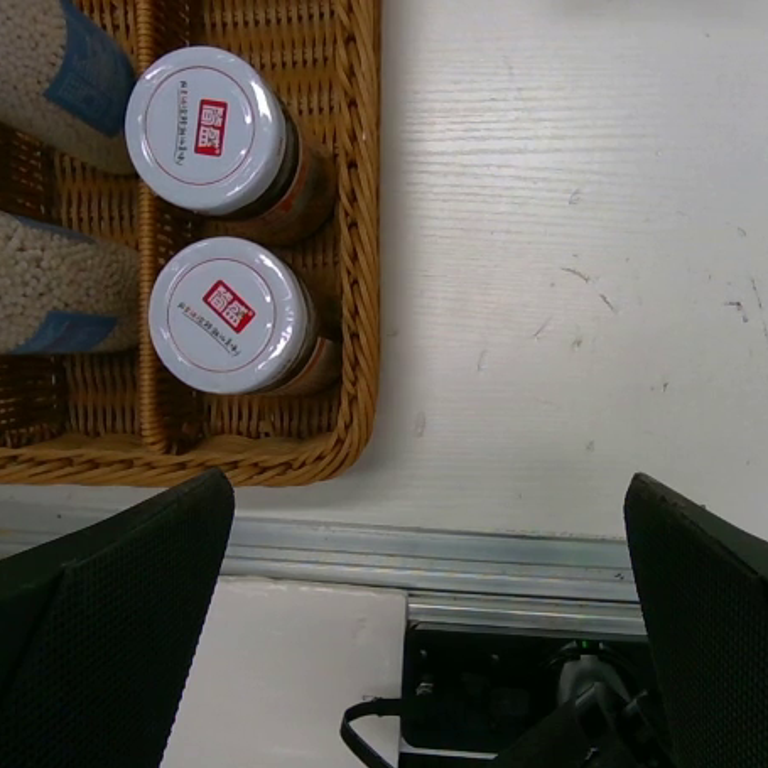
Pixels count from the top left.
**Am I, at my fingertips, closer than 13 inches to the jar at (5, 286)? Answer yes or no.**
Yes

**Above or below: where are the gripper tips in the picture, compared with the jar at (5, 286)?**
Below

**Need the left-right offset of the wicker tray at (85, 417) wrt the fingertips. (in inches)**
7.9 left

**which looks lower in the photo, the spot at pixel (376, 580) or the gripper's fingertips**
The spot at pixel (376, 580)

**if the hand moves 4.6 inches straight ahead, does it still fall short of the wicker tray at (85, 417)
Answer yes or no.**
Yes

